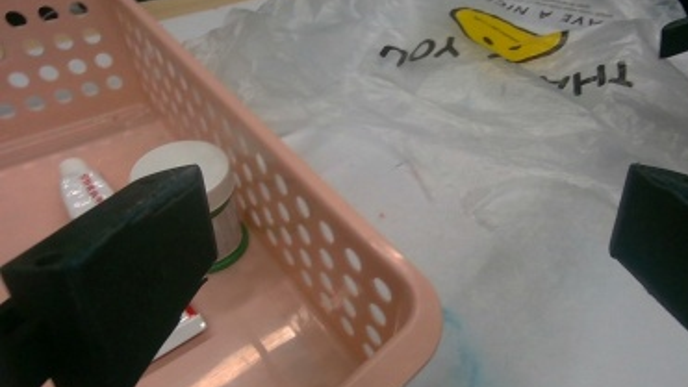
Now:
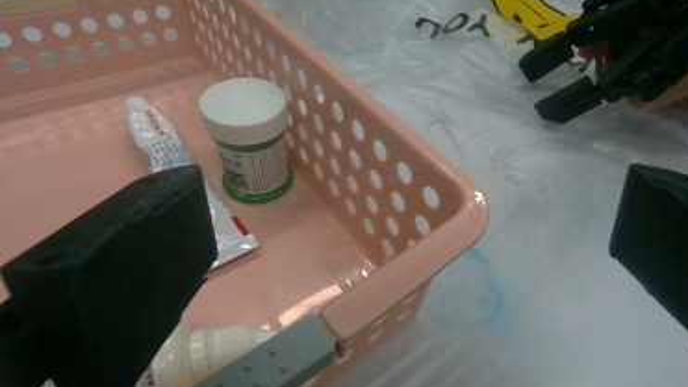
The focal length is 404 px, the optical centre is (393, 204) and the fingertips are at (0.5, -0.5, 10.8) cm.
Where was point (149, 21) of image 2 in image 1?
[88, 70]
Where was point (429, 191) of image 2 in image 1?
[380, 283]
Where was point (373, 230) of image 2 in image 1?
[331, 306]
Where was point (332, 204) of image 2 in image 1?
[289, 271]
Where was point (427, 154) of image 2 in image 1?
[374, 245]
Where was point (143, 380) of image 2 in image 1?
out of view
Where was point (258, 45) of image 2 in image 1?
[198, 104]
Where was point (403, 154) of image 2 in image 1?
[349, 241]
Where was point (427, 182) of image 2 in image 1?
[377, 274]
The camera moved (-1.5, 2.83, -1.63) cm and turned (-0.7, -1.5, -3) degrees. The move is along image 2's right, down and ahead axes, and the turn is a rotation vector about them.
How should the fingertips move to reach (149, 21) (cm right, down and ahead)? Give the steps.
In image 1: (88, 70)
Lens distortion: small
Corrected for the turn = (88, 70) rotated by (0.7, 1.5, 3) degrees = (110, 52)
Disparity in x = 110 - 149 = -39 px
Pixels from centre = 110 - 393 = -283 px
Depth = (focal length * move right - pixels from centre * move ahead) / disparity = (404 * (-1.5) - (-283) * (-1.63)) / (-39) = (-606 - 461.29) / (-39) = -1067.29 / (-39) = 27.4 cm
Right of the camera ≈ -16.8 cm
Down from the camera ≈ -12.6 cm
Offset = (right, down, depth) - fingertips = (-16.8, -12.6, 27.4) - (0.5, -0.5, 10.8) = (-17.3, -12.1, 16.6) cm
Between the fingers? no
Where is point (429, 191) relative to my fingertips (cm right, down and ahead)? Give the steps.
In image 1: (380, 283)
Lens distortion: small
Corrected for the turn = (380, 283) rotated by (0.7, 1.5, 3) degrees = (387, 277)
Disparity in y = 277 - 191 = 86 px
Pixels from centre = 277 - 204 = 73 px
Depth = (focal length * move down - pixels from centre * move ahead) / disparity = (404 * 2.83 - 73 * (-1.63)) / 86 = (1143.32 - (-118.99)) / 86 = 1262.31 / 86 = 14.7 cm
Right of the camera = (x - centre x) * depth / focal length = (429 - 393) * 14.7 / 404 = 1.3 cm
Down from the camera = (y - centre y) * depth / focal length = (191 - 204) * 14.7 / 404 = -0.5 cm
Offset = (right, down, depth) - fingertips = (1.3, -0.5, 14.7) - (0.5, -0.5, 10.8) = (0.8, 0.0, 3.9) cm
Between the fingers? no
